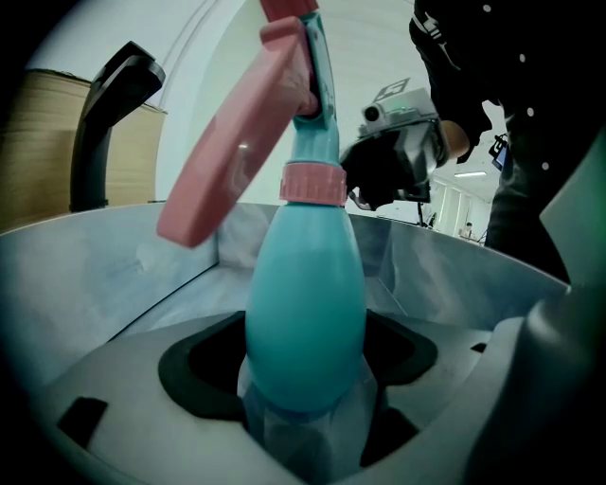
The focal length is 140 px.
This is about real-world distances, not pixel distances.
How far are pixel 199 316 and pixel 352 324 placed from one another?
0.179 meters

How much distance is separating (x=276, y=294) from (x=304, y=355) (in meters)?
0.037

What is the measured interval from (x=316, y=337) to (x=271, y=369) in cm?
3.9

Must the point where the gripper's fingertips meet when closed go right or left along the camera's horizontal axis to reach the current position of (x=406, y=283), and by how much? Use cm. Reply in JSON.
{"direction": "right", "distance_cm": 14.9}

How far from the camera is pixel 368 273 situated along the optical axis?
0.275m

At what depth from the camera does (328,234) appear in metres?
0.070

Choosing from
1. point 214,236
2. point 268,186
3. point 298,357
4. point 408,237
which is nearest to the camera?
point 298,357

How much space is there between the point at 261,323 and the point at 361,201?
0.197 meters

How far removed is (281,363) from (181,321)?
0.150 metres

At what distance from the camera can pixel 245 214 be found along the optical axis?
261 mm

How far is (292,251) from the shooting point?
0.226 ft

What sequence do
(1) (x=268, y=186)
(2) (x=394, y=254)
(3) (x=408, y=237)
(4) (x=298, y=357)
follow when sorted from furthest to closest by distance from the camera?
1. (1) (x=268, y=186)
2. (2) (x=394, y=254)
3. (3) (x=408, y=237)
4. (4) (x=298, y=357)

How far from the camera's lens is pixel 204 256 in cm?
24.3

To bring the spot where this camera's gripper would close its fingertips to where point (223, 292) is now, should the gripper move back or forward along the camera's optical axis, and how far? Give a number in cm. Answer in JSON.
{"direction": "forward", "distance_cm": 9.2}

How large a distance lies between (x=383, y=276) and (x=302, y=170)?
271mm

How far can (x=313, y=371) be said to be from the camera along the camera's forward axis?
0.064 metres

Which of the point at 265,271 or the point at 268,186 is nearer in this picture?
the point at 265,271

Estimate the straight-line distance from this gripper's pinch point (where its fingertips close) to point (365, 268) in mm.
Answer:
202

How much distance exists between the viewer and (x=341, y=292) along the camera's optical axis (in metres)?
0.068

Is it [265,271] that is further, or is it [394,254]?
[394,254]

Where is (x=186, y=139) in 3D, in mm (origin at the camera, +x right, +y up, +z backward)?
(-304, 269, -262)

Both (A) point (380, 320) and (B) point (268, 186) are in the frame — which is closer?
(A) point (380, 320)

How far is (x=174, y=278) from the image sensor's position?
171 millimetres

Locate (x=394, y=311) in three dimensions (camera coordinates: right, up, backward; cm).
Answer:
(13.7, -10.3, -18.0)

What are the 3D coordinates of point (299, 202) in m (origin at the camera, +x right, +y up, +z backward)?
(-0.002, 0.021, -0.074)

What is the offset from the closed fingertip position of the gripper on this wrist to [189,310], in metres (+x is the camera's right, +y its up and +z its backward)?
(-0.157, -0.036, -0.039)

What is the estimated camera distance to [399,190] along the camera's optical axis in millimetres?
164
